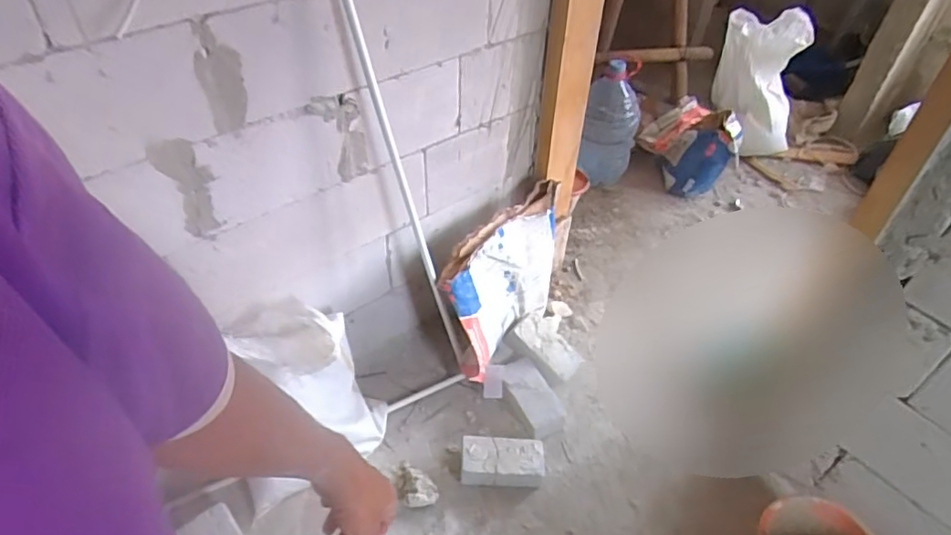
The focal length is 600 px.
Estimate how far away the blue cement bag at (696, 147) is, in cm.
181.5
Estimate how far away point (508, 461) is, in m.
1.393
